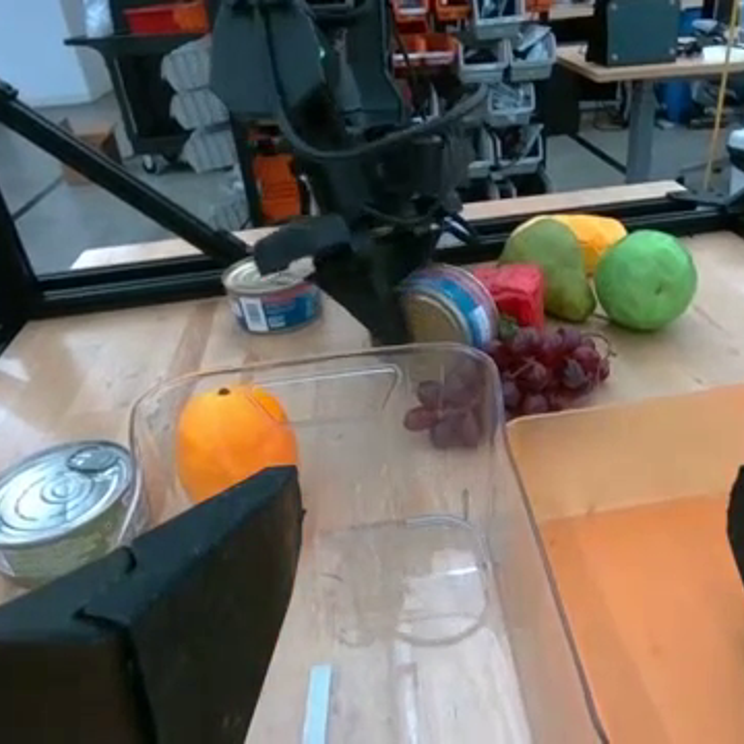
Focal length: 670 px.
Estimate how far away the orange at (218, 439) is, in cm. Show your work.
Actual size ≈ 6.1 cm
Edge pixels: (176, 457), (284, 414)
Size in pixels = √((284 − 176)² + (457 − 414)²) = 116 px
Depth = focal length × actual size ÷ size in pixels = 670 × 6.1 ÷ 116 = 35.2 cm
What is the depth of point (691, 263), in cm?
50.7
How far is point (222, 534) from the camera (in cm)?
7.8
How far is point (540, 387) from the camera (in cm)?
43.3
